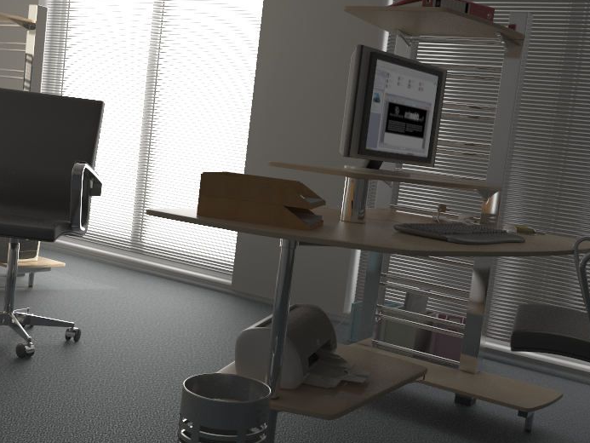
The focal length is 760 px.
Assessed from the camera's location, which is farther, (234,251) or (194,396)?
(234,251)

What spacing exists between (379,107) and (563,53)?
1554 millimetres

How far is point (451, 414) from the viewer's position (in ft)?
9.48

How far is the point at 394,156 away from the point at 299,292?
189cm

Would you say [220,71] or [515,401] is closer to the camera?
[515,401]

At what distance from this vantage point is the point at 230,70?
491 cm

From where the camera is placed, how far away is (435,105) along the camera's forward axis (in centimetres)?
283

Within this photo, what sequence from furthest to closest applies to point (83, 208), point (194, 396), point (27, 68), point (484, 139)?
point (27, 68) → point (484, 139) → point (83, 208) → point (194, 396)

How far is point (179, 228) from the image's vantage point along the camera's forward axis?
5.01 m

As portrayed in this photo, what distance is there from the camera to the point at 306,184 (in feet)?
14.4

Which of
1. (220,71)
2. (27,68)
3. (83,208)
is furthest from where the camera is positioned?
(220,71)

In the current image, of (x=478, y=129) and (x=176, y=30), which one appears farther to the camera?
(x=176, y=30)

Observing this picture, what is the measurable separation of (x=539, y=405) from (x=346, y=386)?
0.91m

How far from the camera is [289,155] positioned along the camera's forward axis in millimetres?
4463

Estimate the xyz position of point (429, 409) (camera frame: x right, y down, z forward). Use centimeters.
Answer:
(53, 73, 292)

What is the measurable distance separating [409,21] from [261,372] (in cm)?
146

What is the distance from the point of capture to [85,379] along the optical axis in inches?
111

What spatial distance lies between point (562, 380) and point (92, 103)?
2.54m

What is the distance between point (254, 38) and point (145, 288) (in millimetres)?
1703

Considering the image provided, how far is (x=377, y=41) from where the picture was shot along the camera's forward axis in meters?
4.14

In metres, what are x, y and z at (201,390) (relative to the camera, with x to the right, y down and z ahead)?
(-0.23, 0.41, 1.85)

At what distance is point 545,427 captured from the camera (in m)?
2.86

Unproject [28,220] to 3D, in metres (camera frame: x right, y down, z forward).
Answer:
(-1.02, 0.00, 2.92)
